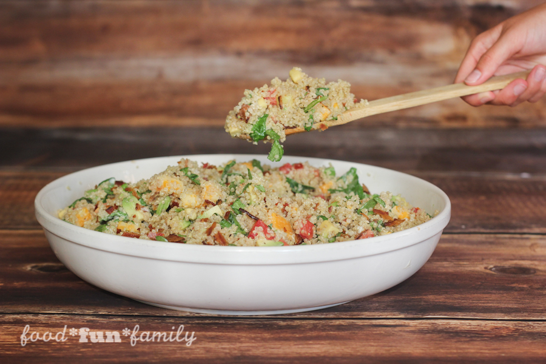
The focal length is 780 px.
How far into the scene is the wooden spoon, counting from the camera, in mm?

Around 695 millimeters

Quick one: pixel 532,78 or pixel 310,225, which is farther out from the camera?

Pixel 532,78

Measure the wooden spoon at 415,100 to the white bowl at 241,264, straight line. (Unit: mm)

Around 254 millimeters

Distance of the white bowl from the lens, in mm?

Around 536 millimeters

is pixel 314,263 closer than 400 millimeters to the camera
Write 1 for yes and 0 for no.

0

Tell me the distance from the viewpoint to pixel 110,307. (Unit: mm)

Around 603 millimeters

